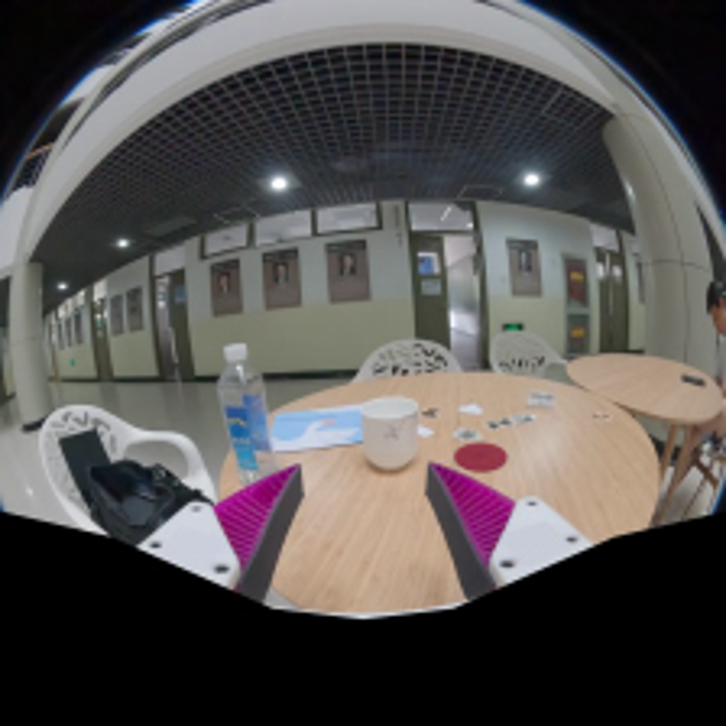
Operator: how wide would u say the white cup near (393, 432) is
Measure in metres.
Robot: ~0.076 m
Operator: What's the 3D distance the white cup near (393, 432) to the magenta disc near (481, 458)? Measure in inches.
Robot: ~6.5 in
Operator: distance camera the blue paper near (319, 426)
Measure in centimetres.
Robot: ~61.0 cm
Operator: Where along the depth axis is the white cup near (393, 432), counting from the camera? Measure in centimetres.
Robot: ~39.0 cm
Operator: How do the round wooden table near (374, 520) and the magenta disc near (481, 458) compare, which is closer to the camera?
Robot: The round wooden table
